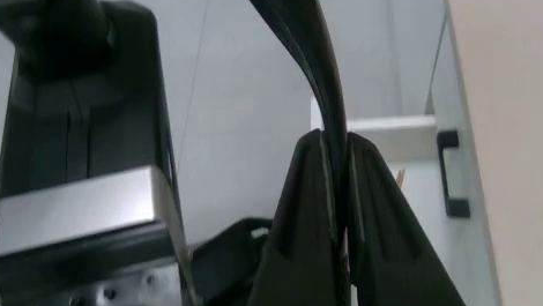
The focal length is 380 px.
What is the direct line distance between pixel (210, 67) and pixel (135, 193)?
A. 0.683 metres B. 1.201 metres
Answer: B. 1.201 metres
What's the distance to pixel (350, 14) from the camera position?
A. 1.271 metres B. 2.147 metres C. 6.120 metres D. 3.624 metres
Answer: A. 1.271 metres
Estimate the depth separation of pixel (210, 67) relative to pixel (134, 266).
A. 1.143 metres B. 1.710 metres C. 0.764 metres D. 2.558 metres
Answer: A. 1.143 metres
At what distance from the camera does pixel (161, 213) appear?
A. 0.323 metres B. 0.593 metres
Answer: A. 0.323 metres
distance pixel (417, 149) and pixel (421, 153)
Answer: 0.014 metres.
